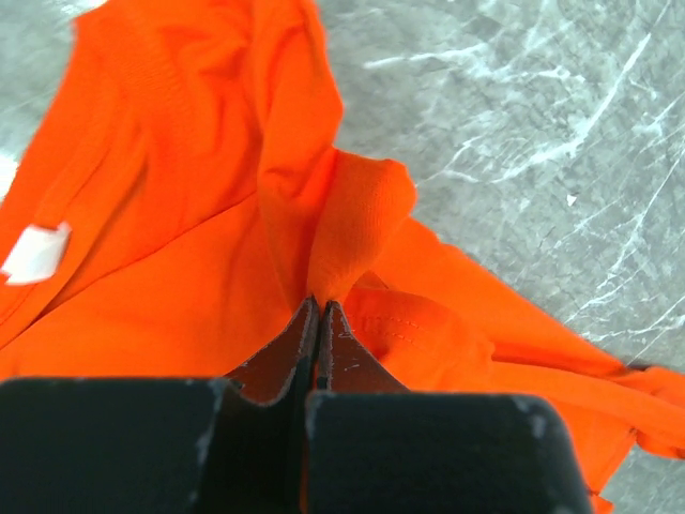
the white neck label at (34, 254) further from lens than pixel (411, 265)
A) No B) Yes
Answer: A
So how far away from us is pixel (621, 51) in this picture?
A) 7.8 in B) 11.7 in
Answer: B
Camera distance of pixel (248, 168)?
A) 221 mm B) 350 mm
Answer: A
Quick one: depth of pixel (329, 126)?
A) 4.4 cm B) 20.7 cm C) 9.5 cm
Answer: B
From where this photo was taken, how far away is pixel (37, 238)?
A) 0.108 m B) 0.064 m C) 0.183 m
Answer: C
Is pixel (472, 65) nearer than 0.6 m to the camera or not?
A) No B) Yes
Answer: B
